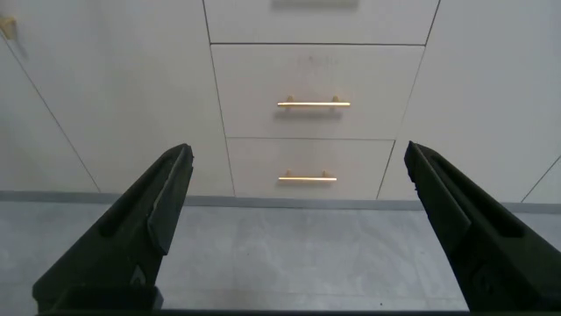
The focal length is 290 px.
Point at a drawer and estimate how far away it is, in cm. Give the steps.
Position in the image: (266, 73)
Edge pixels: (219, 90), (410, 92)
Size in the image = √((410 − 219)² + (92 − 90)²) = 191 px
Real size ≈ 43.0 cm
Distance = focal length × real size ÷ size in the image = 290 × 43.0 ÷ 191 = 65.3 cm
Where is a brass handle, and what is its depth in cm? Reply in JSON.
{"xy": [336, 104], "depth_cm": 64.6}
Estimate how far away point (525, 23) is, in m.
0.529
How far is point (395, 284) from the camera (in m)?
0.719
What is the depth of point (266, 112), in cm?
68.2
